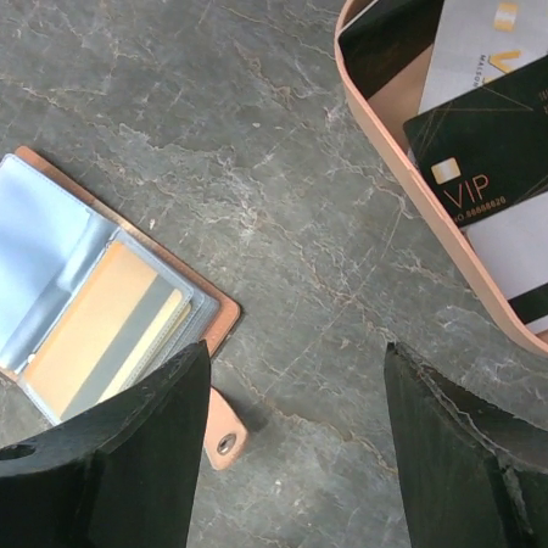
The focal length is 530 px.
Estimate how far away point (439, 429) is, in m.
0.092
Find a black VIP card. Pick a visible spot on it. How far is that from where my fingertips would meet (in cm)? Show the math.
Where the fingertips would meet: at (296, 353), depth ≈ 15.0 cm
Black VIP card: at (529, 133), depth ≈ 22.7 cm
Ahead = object depth - fingertip depth = 22.7 - 15.0 = 7.7 cm
Right of the fingertips ≈ 10.0 cm
Down from the fingertips ≈ -8.7 cm
Distance = √(ahead² + right² + down²) = √(7.7² + 10.0² + (-8.7)²) = 15.3 cm
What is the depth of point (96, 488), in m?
0.068
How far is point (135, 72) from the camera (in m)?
0.289
